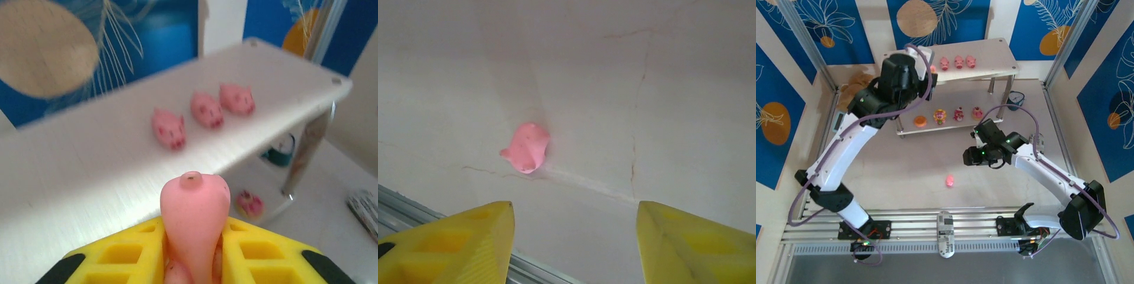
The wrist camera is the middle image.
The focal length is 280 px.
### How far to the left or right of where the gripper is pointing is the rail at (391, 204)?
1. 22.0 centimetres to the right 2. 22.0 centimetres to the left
2

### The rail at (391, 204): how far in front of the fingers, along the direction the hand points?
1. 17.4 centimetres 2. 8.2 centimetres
1

